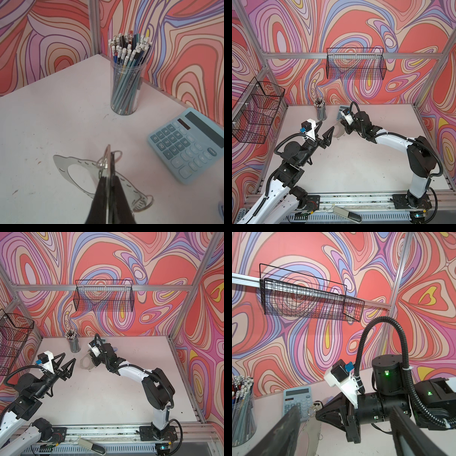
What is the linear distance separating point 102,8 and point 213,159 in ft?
1.982

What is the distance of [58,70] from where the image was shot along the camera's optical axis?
0.588 m

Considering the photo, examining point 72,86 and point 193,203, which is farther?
point 72,86

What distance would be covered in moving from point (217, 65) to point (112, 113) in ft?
0.976

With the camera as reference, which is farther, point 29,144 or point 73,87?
point 73,87

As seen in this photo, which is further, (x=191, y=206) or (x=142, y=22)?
(x=142, y=22)

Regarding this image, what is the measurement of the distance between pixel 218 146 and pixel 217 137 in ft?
0.058

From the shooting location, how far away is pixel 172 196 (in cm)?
25.2

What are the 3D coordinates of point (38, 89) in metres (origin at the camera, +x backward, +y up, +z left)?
(-0.450, 0.076, 0.268)

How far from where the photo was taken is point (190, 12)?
319 millimetres

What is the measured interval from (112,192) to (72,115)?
0.320 metres

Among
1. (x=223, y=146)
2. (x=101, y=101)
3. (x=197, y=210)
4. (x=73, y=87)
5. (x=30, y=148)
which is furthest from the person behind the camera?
(x=73, y=87)

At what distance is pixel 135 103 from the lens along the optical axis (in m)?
0.361

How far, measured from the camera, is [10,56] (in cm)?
44.1

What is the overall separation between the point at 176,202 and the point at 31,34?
63.1cm

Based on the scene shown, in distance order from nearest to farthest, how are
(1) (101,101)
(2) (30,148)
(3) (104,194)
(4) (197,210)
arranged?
(3) (104,194), (4) (197,210), (2) (30,148), (1) (101,101)

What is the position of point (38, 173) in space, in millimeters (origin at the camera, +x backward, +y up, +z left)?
(-275, -127, 165)

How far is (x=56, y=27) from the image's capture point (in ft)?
1.593

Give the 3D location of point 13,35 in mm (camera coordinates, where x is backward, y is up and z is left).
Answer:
(-416, 244, 337)

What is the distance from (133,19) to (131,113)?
311 millimetres

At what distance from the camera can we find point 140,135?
1.102ft

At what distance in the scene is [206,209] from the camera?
0.787 feet

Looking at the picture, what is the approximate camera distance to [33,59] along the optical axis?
0.495 metres
